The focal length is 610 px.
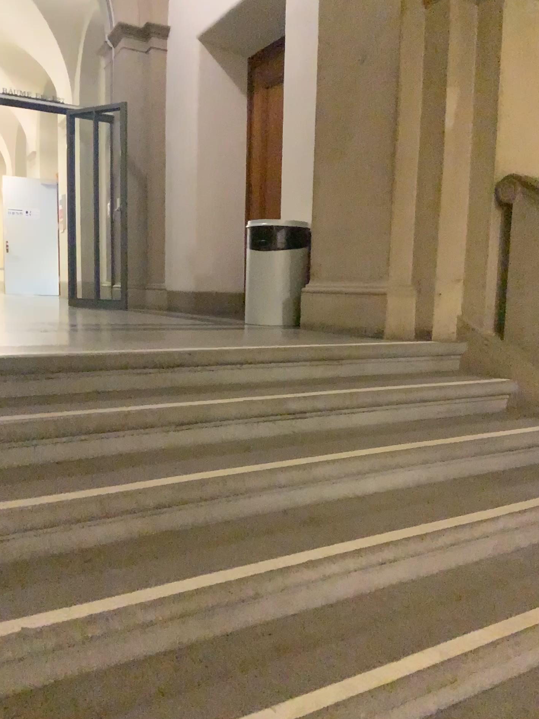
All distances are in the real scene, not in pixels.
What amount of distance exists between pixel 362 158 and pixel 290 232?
3.07ft

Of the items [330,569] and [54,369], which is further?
[54,369]

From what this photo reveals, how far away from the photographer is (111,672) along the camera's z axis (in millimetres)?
1382

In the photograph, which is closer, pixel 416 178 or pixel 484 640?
pixel 484 640

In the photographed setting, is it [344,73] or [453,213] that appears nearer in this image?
[453,213]

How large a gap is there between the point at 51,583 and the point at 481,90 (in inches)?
117

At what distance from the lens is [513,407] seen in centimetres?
281

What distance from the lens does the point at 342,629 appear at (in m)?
1.58

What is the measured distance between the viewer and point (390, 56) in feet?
10.4

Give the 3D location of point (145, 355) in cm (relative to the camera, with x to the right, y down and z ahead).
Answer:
(-49, -2, 237)

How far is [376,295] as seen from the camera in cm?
330

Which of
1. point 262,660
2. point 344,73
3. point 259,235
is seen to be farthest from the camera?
point 259,235

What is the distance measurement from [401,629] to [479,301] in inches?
79.7

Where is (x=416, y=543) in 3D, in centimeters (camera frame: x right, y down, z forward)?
(44, 55, 183)

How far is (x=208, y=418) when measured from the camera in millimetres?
2182

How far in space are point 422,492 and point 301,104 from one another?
324 cm

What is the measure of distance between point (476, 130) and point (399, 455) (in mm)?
1855

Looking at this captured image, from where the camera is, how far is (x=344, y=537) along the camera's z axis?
1.76m

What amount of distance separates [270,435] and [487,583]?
0.84m

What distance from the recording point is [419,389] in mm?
2707

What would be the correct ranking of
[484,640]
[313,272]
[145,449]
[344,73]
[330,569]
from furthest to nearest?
[313,272] > [344,73] > [145,449] > [330,569] > [484,640]

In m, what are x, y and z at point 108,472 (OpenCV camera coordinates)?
(-0.47, 0.33, 1.78)

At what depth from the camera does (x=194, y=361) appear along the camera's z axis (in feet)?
8.08
